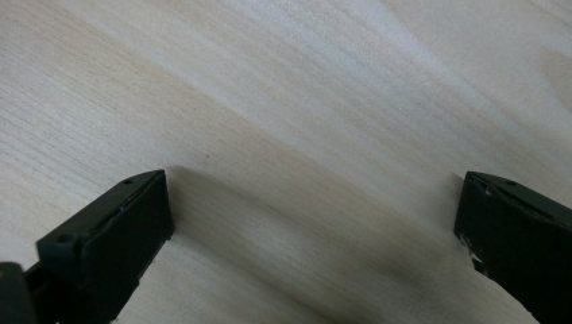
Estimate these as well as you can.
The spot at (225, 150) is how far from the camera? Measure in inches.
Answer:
3.7 inches.
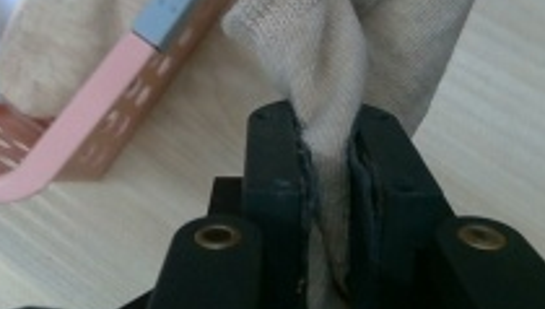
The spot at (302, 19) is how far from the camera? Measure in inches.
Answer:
3.6 inches.
